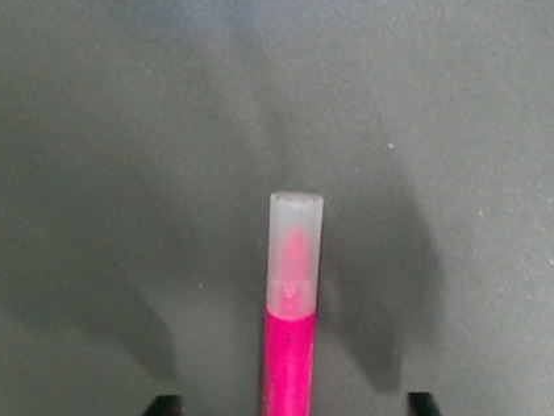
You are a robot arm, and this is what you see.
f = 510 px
Input: Depth estimate for point (1, 245), please. Report lengths in inches. Reply in plain English.
Output: Somewhere near 6.8in.
Input: I need to know: is point (432, 33) over 3.8in from the camera? True or false?
Output: true
Input: distance from point (527, 102) to point (432, 33) (inches)? Reply in plain English.
Output: Roughly 1.2in.
Input: Camera distance of point (115, 187) (inches)? Reply in plain English.
Output: Its depth is about 6.4in.
Input: How far is point (204, 364) from me, looking through this camera (inches)? Reply in plain English.
Output: I'd estimate 6.7in.
Input: Can you tell how far point (228, 392) is from the camera (inches)? Reply in plain English.
Output: Estimated at 6.8in.
Input: How much distance separates the camera from point (527, 102) (inches)? Reply in plain English.
Output: It's about 5.3in away.
